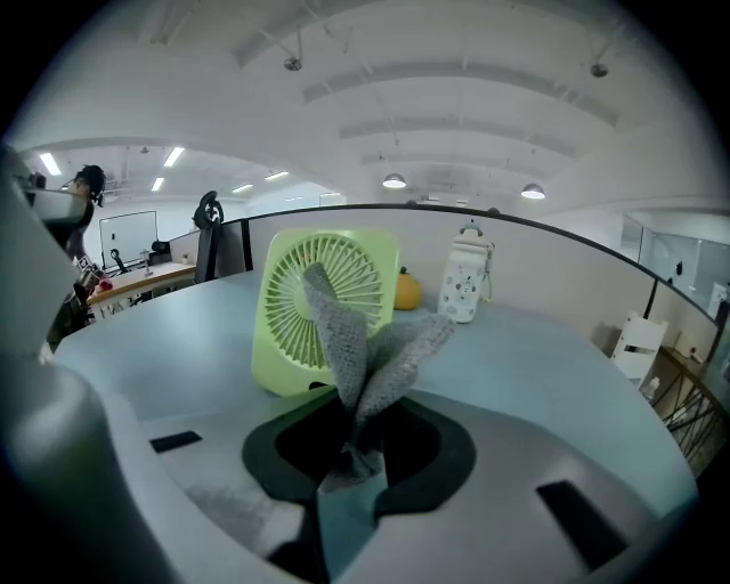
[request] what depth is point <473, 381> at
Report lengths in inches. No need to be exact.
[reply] 7 in
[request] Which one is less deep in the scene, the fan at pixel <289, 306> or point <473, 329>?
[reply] The fan at pixel <289, 306>
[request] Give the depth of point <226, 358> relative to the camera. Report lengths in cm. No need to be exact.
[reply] 19 cm
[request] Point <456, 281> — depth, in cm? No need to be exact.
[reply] 29 cm
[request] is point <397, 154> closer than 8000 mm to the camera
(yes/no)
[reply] Yes
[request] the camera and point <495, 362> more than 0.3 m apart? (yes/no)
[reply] No
